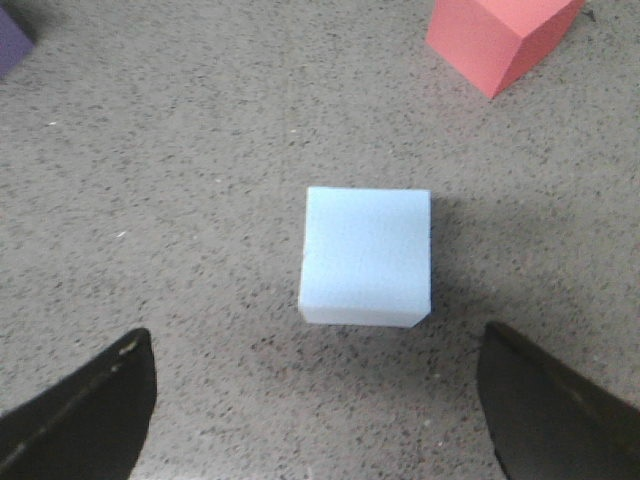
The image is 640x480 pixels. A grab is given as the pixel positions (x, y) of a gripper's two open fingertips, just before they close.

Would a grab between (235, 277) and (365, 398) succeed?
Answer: No

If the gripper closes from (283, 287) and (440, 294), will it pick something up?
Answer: Yes

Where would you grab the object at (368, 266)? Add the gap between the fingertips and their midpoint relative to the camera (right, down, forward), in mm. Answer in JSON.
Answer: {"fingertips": [[287, 258], [440, 267]], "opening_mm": 81, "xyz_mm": [24, 18, 261]}

